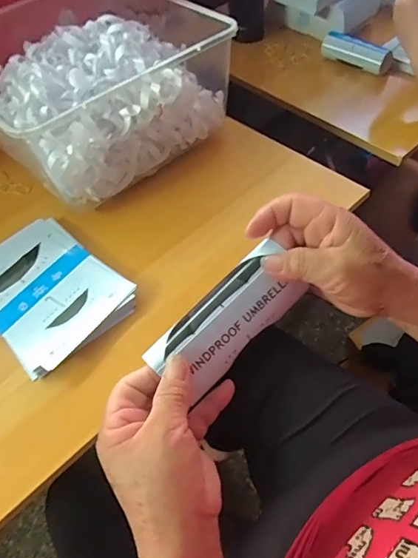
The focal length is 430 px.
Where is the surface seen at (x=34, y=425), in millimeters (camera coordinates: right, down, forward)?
(-161, 138, 412)

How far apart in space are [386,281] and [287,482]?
0.258 meters

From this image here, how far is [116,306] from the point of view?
469 millimetres

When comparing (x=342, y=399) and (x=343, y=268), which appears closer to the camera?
(x=343, y=268)

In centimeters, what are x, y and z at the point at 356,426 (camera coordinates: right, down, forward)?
(15.7, 15.7, 43.3)

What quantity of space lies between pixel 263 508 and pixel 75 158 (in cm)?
42.7

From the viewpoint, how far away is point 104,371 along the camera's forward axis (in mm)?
443

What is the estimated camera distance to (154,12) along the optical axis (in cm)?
89.9

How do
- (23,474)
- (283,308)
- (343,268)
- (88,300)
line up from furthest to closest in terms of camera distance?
(88,300)
(23,474)
(283,308)
(343,268)

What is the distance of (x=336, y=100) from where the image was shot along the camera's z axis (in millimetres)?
852

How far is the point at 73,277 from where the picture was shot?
1.639 ft

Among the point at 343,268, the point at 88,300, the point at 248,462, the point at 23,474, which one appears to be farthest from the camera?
the point at 88,300

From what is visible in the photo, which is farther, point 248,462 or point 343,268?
point 248,462

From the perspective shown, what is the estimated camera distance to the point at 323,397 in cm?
44.5

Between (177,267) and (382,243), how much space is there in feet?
0.900

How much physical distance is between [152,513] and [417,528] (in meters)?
0.133

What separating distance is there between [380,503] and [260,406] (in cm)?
21.1

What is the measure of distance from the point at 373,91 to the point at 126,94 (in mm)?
525

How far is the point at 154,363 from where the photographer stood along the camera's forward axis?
275 mm

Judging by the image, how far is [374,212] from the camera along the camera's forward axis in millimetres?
1125

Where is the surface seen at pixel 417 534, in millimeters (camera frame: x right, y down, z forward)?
(99, 122, 188)

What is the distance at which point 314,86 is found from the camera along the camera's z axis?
84.7 cm

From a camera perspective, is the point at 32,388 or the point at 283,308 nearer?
the point at 283,308
